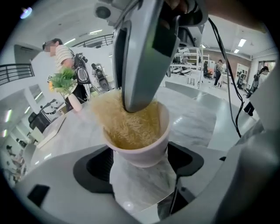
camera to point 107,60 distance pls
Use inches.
100.2 inches or so.
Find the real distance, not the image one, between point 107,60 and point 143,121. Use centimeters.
My estimate is 383.9 centimeters.
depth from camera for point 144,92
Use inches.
Around 2.6 inches.
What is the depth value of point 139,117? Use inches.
That's 3.1 inches.
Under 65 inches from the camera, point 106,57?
no
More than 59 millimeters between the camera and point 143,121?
yes
